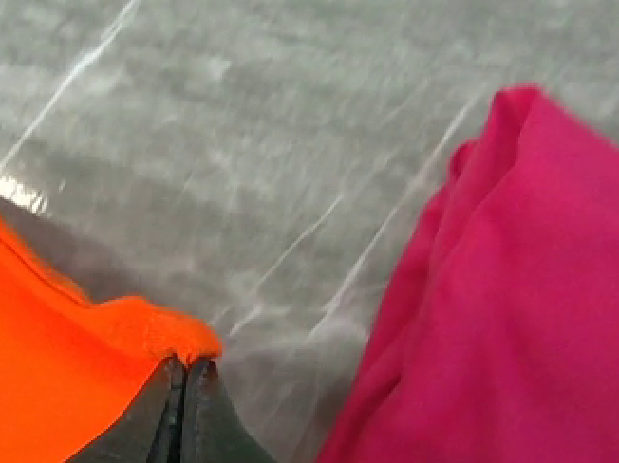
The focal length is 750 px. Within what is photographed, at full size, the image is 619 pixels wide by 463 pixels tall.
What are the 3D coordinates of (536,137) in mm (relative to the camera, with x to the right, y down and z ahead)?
(64, -27, 227)

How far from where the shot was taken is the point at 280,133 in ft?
0.847

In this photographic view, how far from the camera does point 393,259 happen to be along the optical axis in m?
0.262

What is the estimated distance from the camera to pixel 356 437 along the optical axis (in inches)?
9.29

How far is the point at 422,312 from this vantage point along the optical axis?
234mm

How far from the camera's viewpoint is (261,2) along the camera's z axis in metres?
0.260

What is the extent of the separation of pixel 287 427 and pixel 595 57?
16.7 cm

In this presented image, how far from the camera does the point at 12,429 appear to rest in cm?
22.0

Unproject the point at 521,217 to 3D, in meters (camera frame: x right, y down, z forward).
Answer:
(0.061, -0.004, 0.228)

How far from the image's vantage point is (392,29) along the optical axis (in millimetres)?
267

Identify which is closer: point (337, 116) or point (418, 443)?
point (418, 443)

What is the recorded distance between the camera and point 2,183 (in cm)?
24.2

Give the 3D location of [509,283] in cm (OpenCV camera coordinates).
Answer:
(6.0, 1.6, 23.4)

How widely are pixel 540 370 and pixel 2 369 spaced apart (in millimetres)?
166

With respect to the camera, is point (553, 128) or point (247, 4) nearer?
point (553, 128)

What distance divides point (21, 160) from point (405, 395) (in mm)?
146

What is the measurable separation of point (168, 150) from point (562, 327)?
0.453 ft

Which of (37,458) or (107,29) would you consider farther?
(107,29)

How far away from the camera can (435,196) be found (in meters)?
0.258

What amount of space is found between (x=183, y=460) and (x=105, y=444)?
0.011 m

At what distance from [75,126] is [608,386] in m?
0.190
